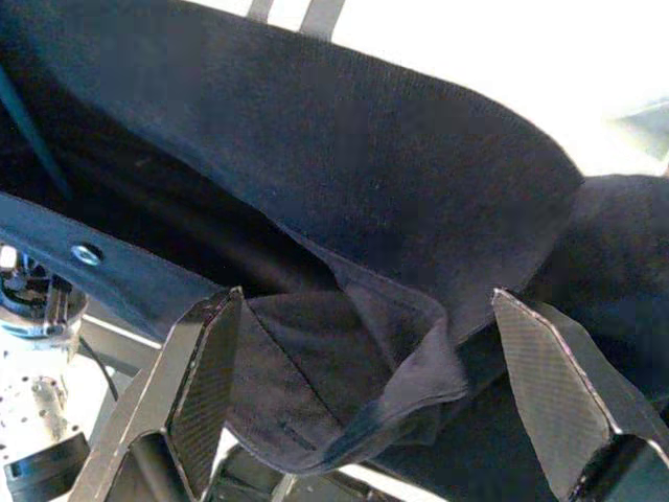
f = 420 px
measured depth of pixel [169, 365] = 7.7 cm
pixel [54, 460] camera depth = 33.3 cm
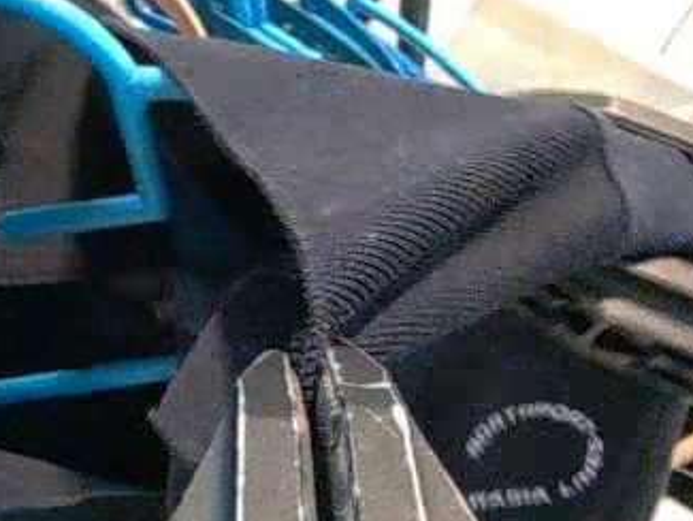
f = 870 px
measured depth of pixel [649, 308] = 18.4 cm
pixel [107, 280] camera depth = 20.1 cm
